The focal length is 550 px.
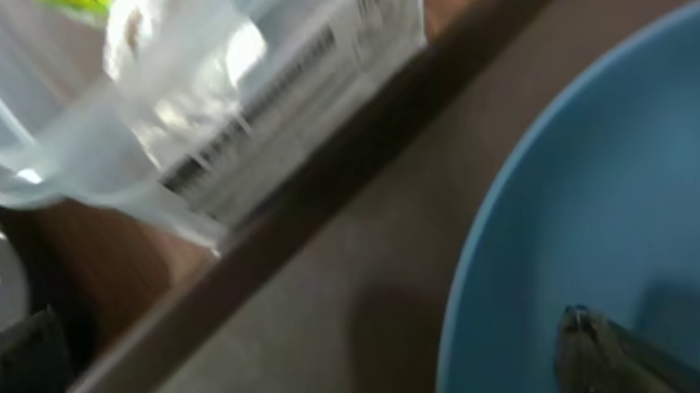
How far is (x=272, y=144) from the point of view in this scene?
0.149 metres

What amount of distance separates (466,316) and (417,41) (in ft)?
0.307

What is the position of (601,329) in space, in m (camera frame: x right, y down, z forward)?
(0.036, 0.019, 0.084)

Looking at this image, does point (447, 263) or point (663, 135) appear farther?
point (447, 263)

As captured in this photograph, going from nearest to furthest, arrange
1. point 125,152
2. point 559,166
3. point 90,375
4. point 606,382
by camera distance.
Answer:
point 606,382 < point 125,152 < point 559,166 < point 90,375

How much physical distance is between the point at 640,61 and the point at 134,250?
0.164 metres

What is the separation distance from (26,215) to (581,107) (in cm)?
19.5

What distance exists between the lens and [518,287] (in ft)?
0.442

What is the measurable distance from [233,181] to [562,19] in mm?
124

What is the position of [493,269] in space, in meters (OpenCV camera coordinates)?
(0.031, 0.016, 0.126)

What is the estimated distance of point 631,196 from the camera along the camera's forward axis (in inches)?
5.87

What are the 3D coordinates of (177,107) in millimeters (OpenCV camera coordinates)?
(-38, -20, 117)

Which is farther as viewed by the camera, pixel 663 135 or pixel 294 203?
pixel 294 203

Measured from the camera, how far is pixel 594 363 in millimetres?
81

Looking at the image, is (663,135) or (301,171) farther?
(301,171)

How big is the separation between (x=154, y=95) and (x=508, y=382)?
10.3 centimetres

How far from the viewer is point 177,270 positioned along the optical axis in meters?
0.185

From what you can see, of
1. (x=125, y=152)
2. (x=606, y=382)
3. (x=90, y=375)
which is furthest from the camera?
(x=90, y=375)

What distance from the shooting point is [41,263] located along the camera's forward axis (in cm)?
18.9

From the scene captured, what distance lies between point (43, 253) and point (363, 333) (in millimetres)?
121

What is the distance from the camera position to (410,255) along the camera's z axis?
171 mm

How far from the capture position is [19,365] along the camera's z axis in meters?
0.076

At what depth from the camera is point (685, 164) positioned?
5.89 inches
